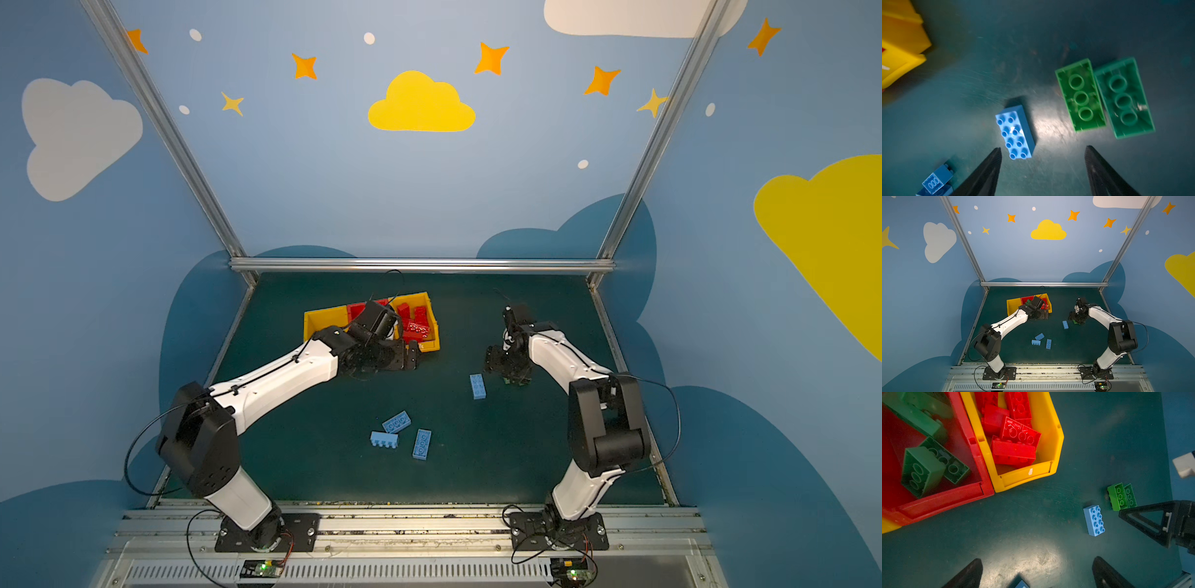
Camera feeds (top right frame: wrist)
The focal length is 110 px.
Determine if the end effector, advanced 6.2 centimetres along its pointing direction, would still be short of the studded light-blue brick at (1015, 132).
No
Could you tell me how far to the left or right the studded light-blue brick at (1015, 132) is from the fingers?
Left: 2.7 centimetres
